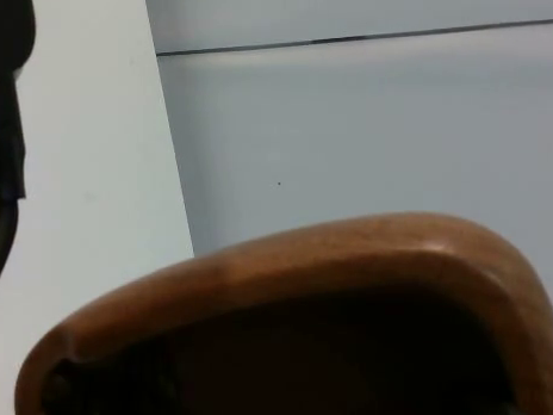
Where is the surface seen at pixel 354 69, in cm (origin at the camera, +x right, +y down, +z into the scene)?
(5.6, -9.9, 53.0)

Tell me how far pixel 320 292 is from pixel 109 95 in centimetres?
44.9

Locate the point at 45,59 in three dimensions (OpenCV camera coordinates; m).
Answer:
(-0.150, -0.097, 0.475)

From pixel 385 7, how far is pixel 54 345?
16.74 inches

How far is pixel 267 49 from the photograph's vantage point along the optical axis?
560mm

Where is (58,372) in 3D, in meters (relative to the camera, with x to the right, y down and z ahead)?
(-0.039, 0.029, 0.128)

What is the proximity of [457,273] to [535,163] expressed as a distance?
0.413 metres

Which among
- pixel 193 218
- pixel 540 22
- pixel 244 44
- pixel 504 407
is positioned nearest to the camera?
pixel 504 407

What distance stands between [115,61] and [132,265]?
0.155 m

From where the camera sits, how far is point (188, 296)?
0.377 ft

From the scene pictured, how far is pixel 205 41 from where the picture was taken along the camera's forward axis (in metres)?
0.585

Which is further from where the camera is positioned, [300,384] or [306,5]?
[306,5]

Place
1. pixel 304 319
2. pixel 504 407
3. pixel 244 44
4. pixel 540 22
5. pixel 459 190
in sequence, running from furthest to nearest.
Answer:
pixel 244 44
pixel 459 190
pixel 540 22
pixel 304 319
pixel 504 407

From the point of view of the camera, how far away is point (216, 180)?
63.1 centimetres

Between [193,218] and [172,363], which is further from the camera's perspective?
[193,218]

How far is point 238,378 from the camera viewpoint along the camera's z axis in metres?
0.138

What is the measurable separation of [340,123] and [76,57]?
0.196m

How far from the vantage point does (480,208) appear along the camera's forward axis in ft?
1.705

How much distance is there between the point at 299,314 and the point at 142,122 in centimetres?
45.9

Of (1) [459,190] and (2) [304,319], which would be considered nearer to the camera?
(2) [304,319]

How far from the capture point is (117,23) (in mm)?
538

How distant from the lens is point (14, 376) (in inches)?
18.02

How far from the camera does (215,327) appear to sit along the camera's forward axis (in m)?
0.132
